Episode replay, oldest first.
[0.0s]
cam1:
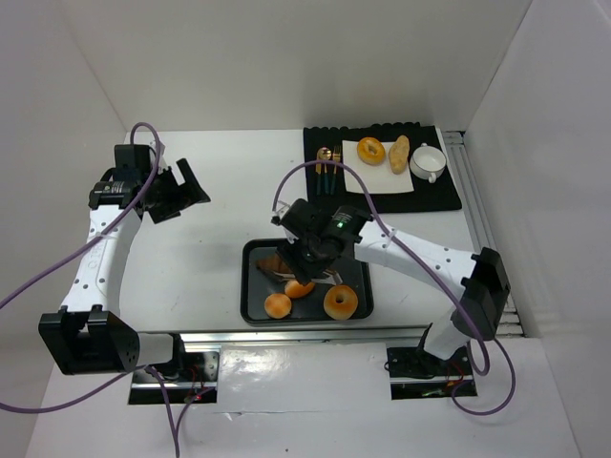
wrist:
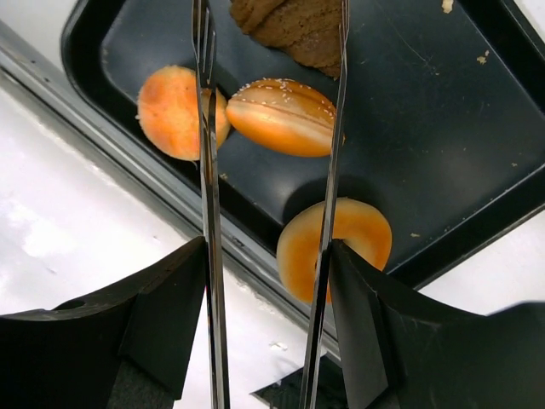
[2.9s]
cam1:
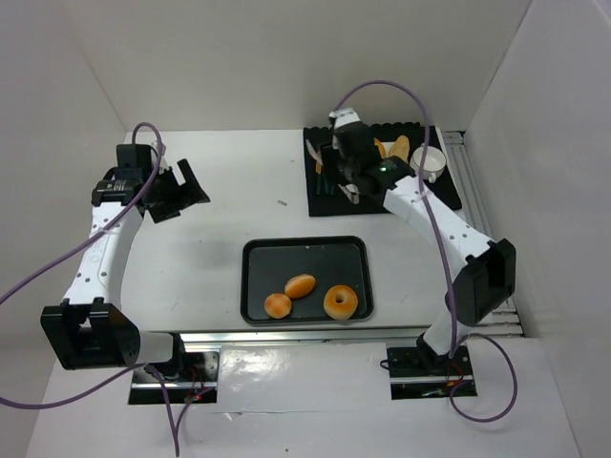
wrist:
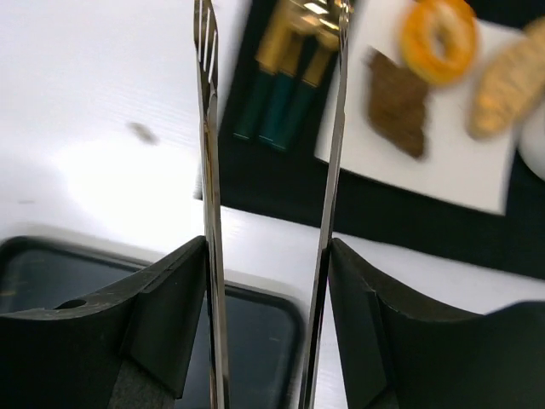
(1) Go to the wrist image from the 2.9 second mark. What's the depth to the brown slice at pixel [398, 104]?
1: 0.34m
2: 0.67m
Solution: 1
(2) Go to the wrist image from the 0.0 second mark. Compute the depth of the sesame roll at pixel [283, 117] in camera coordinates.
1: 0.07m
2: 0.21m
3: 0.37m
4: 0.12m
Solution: 2
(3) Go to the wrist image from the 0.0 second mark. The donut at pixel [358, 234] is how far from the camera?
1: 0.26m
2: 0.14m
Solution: 1
